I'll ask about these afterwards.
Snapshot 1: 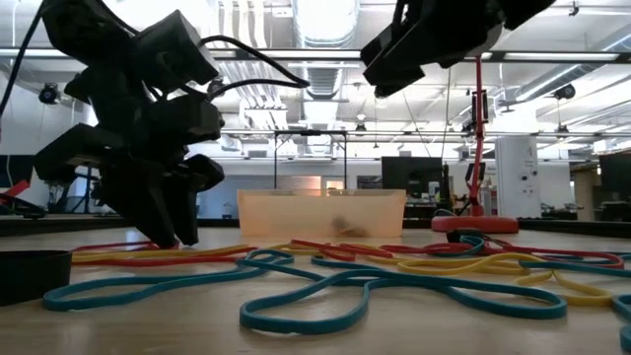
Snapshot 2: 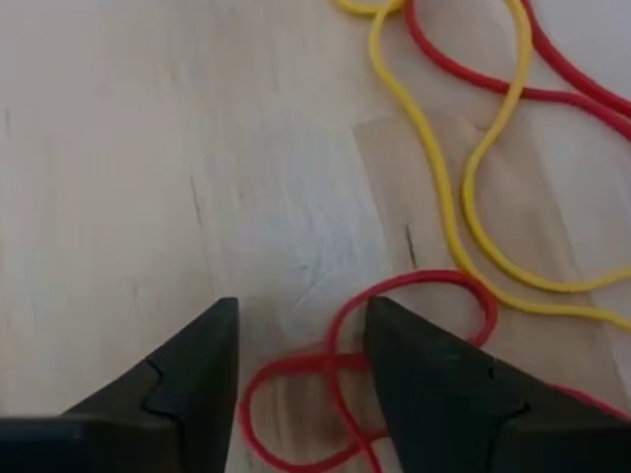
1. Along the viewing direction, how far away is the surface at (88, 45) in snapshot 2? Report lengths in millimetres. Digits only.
93
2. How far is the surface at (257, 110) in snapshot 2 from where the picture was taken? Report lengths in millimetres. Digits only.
97
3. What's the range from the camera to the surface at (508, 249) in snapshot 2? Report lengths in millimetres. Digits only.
100
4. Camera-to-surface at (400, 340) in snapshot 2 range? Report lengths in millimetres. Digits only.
80
